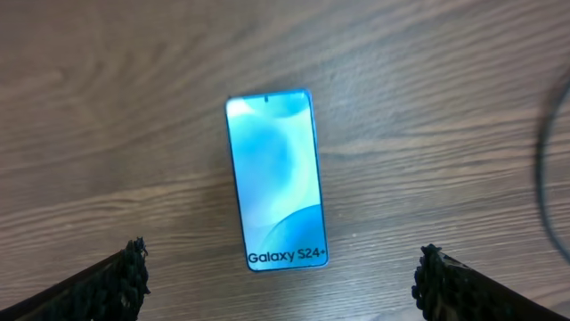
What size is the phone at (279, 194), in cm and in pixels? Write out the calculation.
True size: about 15.6 cm
Edge pixels: (267, 93), (288, 268)
Size in the image = sqrt((288 - 267)^2 + (268 - 93)^2) = 176 px
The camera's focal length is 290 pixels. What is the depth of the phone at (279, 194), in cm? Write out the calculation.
Distance from the camera = focal length * true size / size in the image = 290 * 15.6 / 176 = 25.7 cm
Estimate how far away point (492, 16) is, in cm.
24.0
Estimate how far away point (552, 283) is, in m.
0.259
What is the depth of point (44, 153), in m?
0.275
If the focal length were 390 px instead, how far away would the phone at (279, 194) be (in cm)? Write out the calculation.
Distance from the camera = focal length * true size / size in the image = 390 * 15.6 / 176 = 34.6 cm
